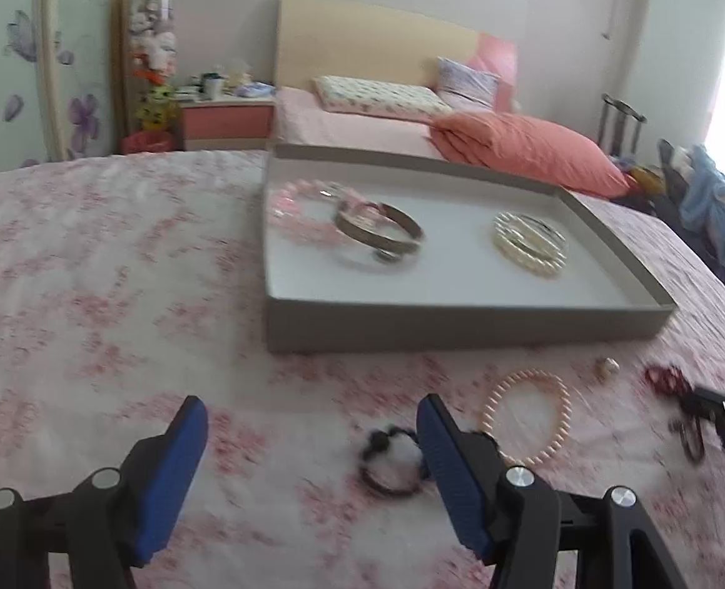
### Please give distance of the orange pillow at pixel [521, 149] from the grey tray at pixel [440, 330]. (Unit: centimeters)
119.0

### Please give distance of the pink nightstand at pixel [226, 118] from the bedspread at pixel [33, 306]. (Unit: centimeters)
180.0

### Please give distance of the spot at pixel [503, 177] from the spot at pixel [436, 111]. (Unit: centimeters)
159.1

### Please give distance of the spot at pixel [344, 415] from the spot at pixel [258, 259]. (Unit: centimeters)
12.2

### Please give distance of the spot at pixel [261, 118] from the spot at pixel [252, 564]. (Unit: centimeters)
193.3

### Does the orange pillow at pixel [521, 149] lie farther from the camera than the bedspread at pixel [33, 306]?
Yep

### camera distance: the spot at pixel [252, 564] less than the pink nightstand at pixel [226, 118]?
Yep

